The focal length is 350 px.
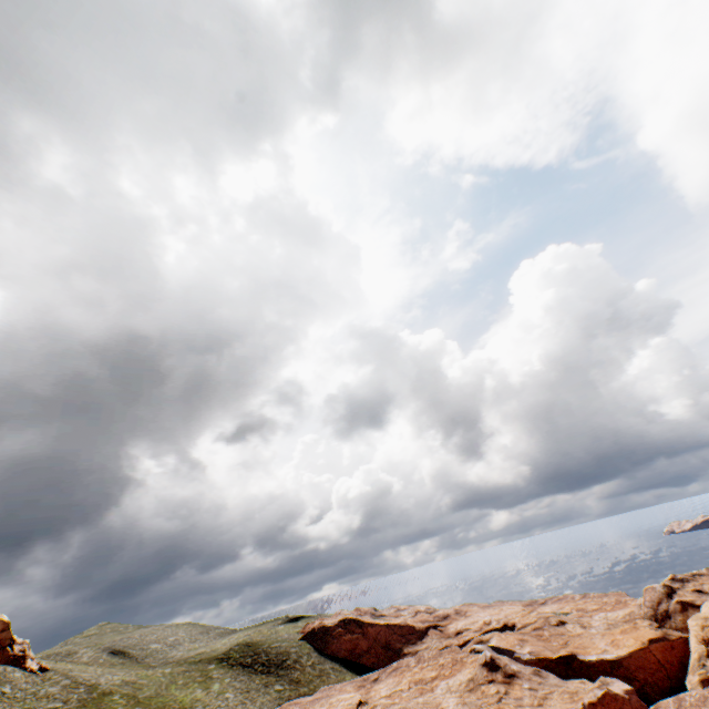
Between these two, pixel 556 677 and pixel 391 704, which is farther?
pixel 556 677

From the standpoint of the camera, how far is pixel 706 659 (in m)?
43.8

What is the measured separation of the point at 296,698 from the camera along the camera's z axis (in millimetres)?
54469

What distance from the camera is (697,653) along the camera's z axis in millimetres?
44938

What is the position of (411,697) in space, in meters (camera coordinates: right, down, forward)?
(7.82, 46.97, 48.56)

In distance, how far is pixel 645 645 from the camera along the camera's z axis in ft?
160

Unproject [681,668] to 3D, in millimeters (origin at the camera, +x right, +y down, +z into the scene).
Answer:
(43575, 41805, 47188)

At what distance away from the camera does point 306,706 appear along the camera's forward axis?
50.0 meters

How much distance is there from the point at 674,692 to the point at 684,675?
2.62 m

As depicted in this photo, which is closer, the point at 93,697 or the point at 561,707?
the point at 561,707

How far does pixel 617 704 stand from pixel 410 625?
4451cm

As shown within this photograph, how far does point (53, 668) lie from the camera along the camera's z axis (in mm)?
59250

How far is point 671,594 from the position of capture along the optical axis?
204ft

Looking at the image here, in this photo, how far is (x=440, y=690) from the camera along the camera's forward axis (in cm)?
4831

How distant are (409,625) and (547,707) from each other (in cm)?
4392

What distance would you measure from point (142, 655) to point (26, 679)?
90.4 feet

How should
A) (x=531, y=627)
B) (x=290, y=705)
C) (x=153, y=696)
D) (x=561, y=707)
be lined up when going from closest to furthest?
(x=561, y=707), (x=290, y=705), (x=153, y=696), (x=531, y=627)

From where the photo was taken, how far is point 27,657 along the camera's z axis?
58.7 metres

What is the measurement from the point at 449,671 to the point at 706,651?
1286 inches

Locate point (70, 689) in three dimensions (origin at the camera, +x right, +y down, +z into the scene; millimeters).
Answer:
(-43159, 50899, 53844)

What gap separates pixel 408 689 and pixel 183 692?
115 ft

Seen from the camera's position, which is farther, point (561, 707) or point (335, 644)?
point (335, 644)

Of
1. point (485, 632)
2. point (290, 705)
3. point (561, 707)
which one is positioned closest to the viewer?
point (561, 707)
